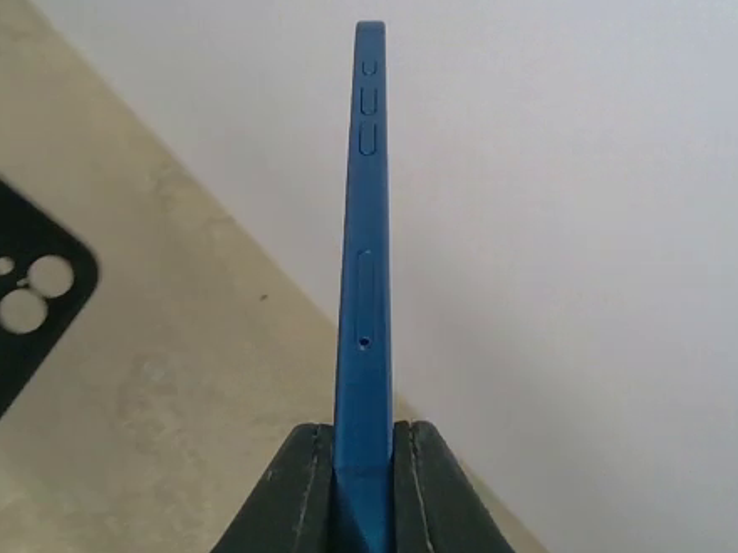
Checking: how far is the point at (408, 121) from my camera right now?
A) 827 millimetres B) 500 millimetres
B
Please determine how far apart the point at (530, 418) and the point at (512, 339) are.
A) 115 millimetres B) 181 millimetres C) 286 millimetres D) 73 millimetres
D
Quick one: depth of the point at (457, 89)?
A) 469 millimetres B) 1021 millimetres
A
